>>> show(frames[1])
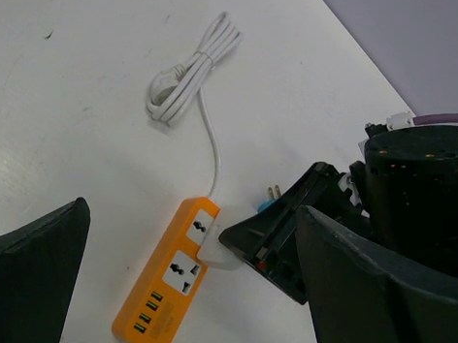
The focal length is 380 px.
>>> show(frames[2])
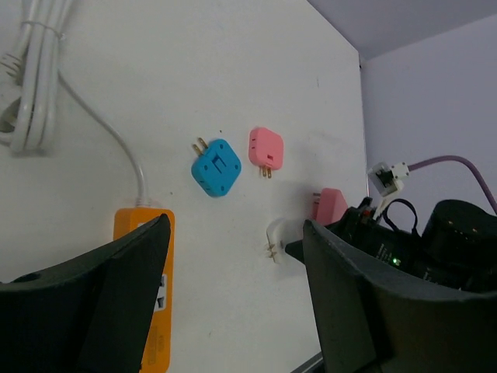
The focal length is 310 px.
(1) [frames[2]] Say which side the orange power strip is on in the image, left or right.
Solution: left
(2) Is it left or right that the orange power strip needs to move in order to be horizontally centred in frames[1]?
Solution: right
